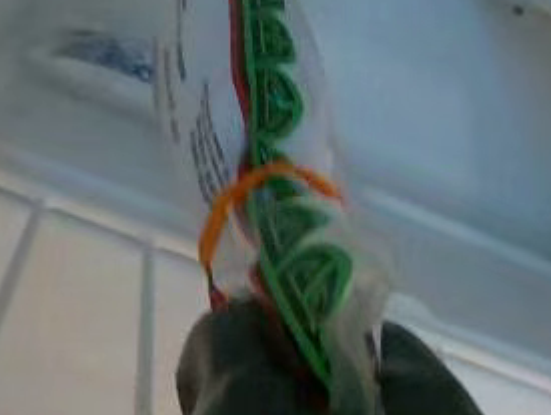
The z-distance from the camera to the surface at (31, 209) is 21.1 cm.
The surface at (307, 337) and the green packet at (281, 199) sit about 1.9 cm from each other.
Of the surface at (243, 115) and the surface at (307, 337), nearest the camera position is the surface at (307, 337).
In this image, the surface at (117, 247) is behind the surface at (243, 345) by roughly 13.6 cm.
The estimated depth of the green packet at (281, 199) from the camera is 8.6 cm.
